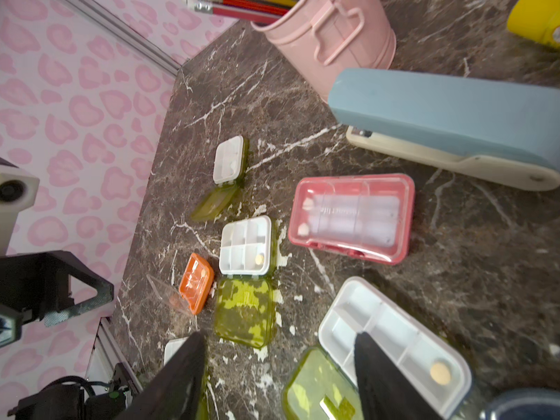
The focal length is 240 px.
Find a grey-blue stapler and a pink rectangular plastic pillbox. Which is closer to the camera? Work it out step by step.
Grey-blue stapler: pixel (506, 133), depth ≈ 12.7 cm
Pink rectangular plastic pillbox: pixel (352, 213), depth ≈ 22.1 cm
Compare the depths: 12.7 < 22.1
Closer to the camera: grey-blue stapler
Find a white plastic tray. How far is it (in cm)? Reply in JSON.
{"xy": [245, 235], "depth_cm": 29.7}
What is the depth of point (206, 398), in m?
0.307
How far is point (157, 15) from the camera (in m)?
0.585
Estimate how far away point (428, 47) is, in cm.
21.5
